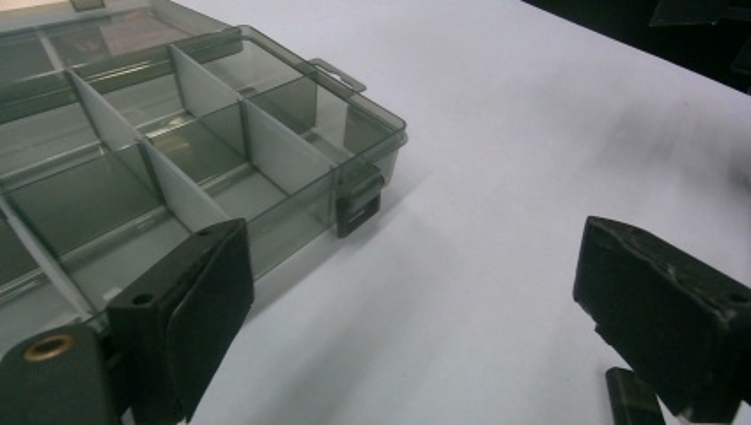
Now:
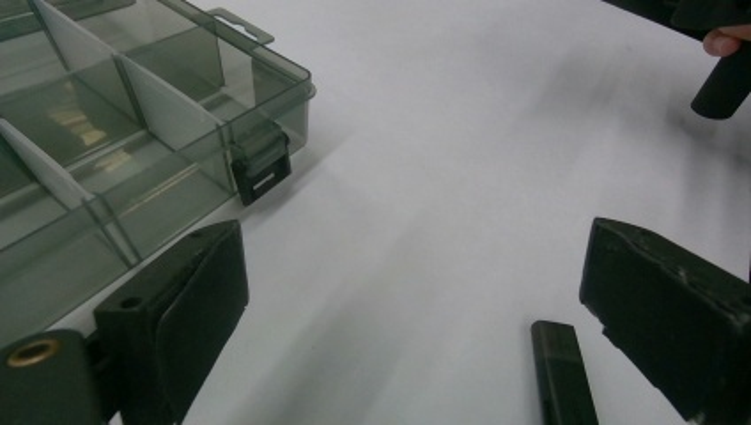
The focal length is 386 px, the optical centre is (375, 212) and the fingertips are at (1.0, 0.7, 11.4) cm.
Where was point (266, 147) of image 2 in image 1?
[367, 188]
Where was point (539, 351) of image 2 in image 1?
[616, 397]
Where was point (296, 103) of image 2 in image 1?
[391, 149]
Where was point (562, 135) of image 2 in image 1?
[624, 187]
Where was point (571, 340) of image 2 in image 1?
[648, 390]
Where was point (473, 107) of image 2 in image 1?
[538, 155]
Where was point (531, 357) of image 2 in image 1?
[608, 403]
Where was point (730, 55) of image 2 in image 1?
out of view
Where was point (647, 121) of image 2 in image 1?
[707, 177]
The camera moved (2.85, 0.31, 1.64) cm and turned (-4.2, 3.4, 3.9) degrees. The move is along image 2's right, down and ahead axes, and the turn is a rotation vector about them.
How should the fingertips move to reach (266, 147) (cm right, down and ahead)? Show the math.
In image 1: (367, 188)
Lens distortion: small
Corrected for the turn = (367, 188) rotated by (4.2, -3.4, -3.9) degrees = (341, 161)
Parallax in x = 341 - 266 = 75 px
Pixels from centre = 341 - 375 = -34 px
Depth = (focal length * move right - pixels from centre * move ahead) / parallax = (386 * 2.85 - (-34) * 1.64) / 75 = (1100.1 - (-55.76)) / 75 = 1155.86 / 75 = 15.4 cm
Right of the camera = (x - centre x) * depth / focal length = (266 - 375) * 15.4 / 386 = -4.3 cm
Down from the camera = (y - centre y) * depth / focal length = (147 - 212) * 15.4 / 386 = -2.6 cm
Offset = (right, down, depth) - fingertips = (-4.3, -2.6, 15.4) - (1.0, 0.7, 11.4) = (-5.3, -3.3, 4.0) cm
Is that point where the fingertips would close? no
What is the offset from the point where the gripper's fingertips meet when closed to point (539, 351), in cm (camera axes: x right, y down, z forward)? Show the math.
In image 1: (616, 397)
Lens distortion: small
Corrected for the turn = (616, 397) rotated by (4.2, -3.4, -3.9) degrees = (589, 343)
Parallax in x = 589 - 539 = 50 px
Pixels from centre = 589 - 375 = 214 px
Depth = (focal length * move right - pixels from centre * move ahead) / parallax = (386 * 2.85 - 214 * 1.64) / 50 = (1100.1 - 350.96) / 50 = 749.14 / 50 = 15.0 cm
Right of the camera = (x - centre x) * depth / focal length = (539 - 375) * 15.0 / 386 = 6.4 cm
Down from the camera = (y - centre y) * depth / focal length = (351 - 212) * 15.0 / 386 = 5.4 cm
Offset = (right, down, depth) - fingertips = (6.4, 5.4, 15.0) - (1.0, 0.7, 11.4) = (5.4, 4.7, 3.6) cm
Is that point where the fingertips would close? no
